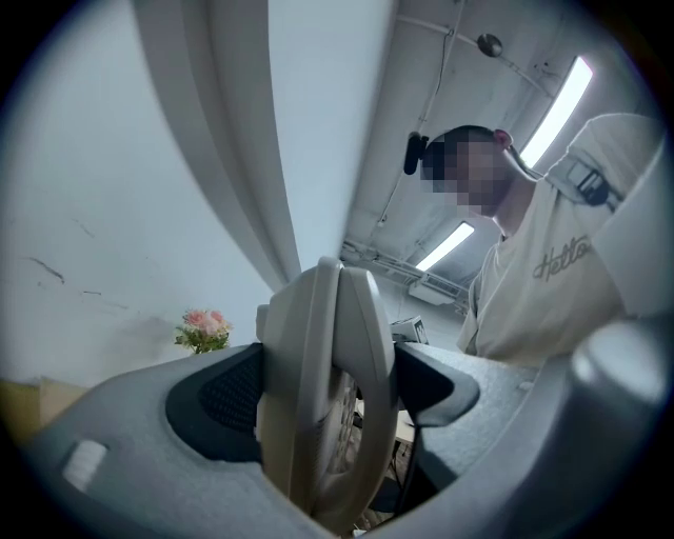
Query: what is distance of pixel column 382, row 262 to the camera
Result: 346 cm
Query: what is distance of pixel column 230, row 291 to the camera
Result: 61 cm
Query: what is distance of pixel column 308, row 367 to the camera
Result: 8 cm
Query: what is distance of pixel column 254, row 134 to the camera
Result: 32 cm
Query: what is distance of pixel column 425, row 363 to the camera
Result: 7 cm
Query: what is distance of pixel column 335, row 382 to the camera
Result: 9 cm
